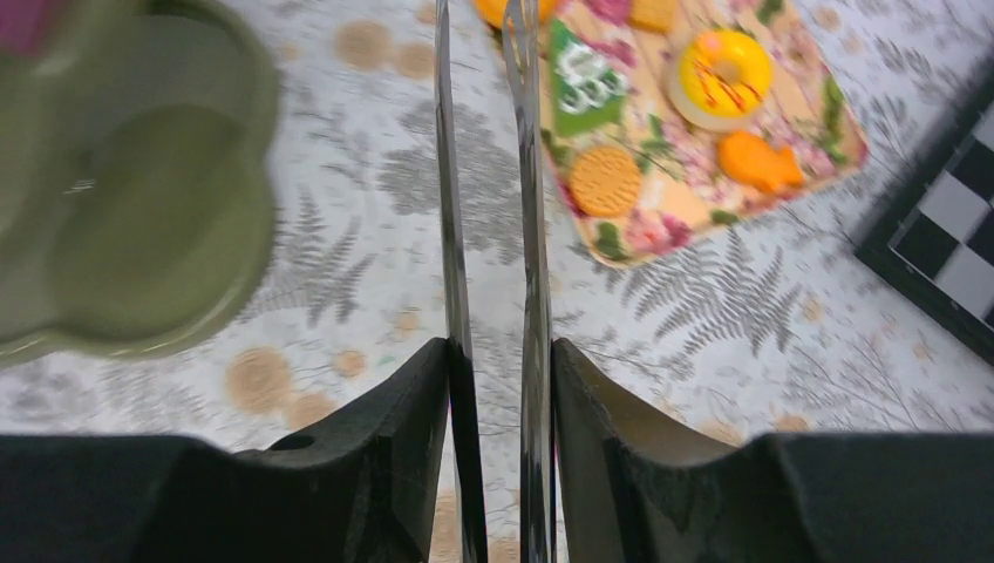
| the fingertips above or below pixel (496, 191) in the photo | below |
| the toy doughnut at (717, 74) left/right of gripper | right |
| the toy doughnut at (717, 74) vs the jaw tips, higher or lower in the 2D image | higher |
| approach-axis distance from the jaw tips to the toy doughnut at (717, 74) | 0.234 metres |
